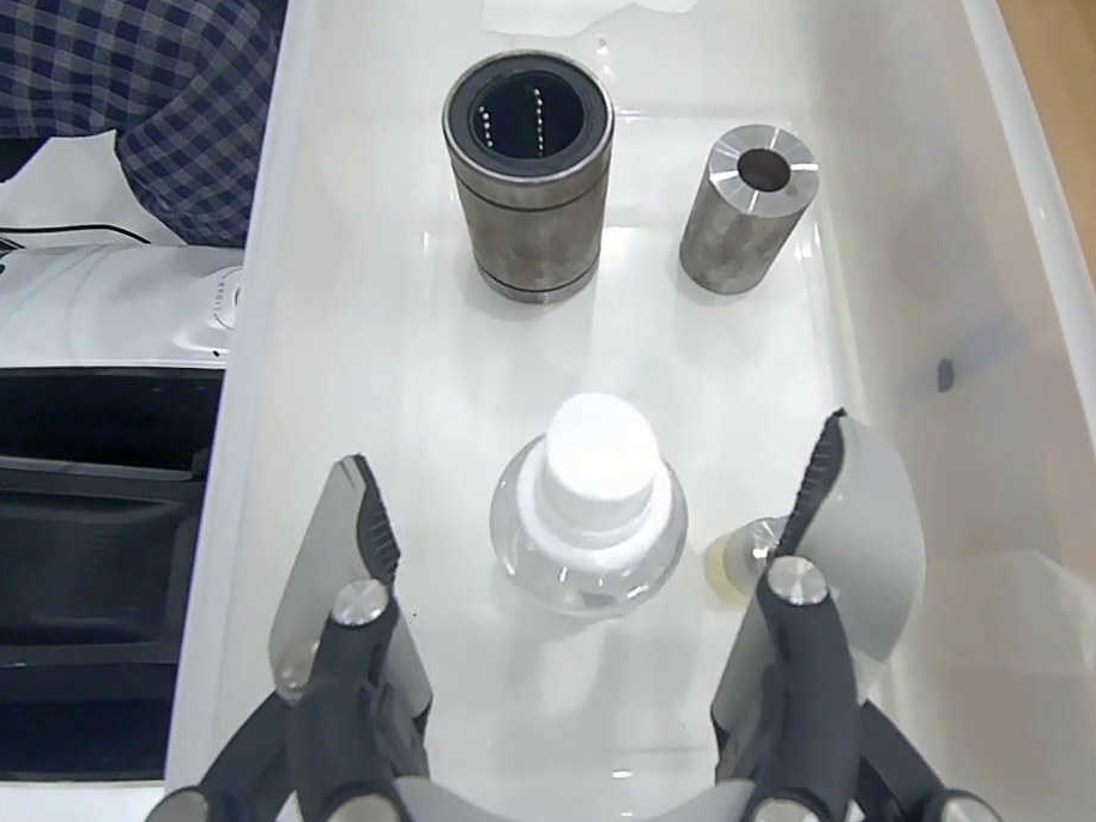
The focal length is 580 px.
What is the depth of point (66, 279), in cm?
48.2
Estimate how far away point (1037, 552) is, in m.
0.134
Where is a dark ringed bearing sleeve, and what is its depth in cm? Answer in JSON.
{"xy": [526, 183], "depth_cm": 16.3}
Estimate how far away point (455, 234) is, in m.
0.237
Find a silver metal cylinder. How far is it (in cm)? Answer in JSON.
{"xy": [750, 211], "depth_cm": 18.5}
